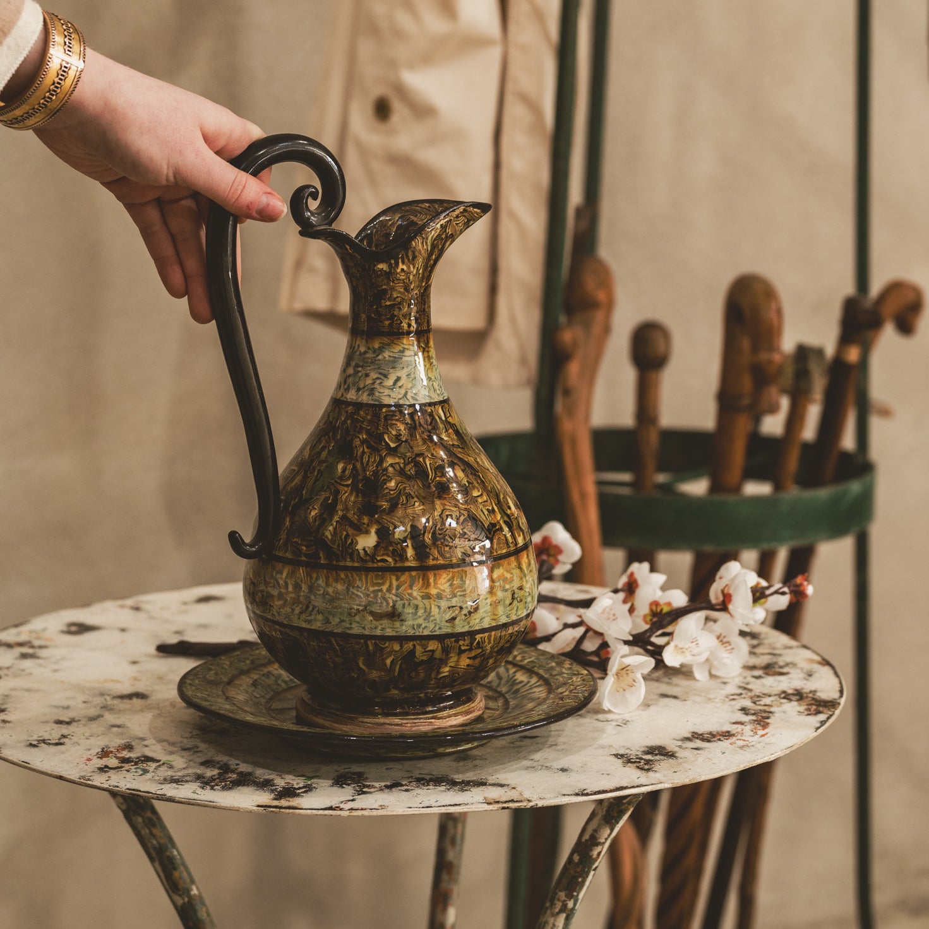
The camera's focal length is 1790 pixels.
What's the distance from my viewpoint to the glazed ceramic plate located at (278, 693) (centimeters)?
110.6 centimeters.
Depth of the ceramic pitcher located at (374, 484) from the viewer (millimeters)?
1007 millimeters.
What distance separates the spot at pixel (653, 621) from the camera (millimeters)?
1167 millimeters.
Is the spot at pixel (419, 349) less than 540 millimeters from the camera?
No.
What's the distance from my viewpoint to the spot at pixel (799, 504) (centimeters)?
146.0 centimeters.
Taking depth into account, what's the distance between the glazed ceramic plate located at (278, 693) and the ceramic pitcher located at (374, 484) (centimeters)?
17.6 centimeters.
